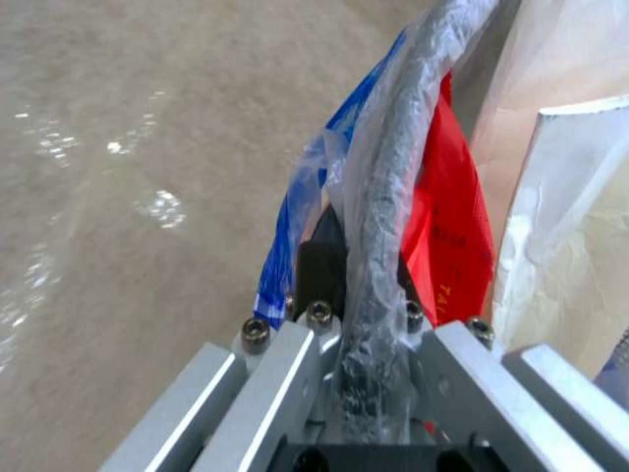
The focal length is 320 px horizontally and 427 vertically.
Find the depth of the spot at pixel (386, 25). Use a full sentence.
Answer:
The spot at pixel (386, 25) has a depth from the camera of 859 mm.
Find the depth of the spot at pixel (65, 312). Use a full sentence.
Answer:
The spot at pixel (65, 312) has a depth from the camera of 395 mm.
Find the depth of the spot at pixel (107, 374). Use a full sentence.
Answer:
The spot at pixel (107, 374) has a depth from the camera of 390 mm.
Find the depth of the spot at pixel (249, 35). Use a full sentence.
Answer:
The spot at pixel (249, 35) has a depth from the camera of 665 mm.
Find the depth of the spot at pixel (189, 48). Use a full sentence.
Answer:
The spot at pixel (189, 48) has a depth from the camera of 599 mm.
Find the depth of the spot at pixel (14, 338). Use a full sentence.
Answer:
The spot at pixel (14, 338) has a depth from the camera of 369 mm.
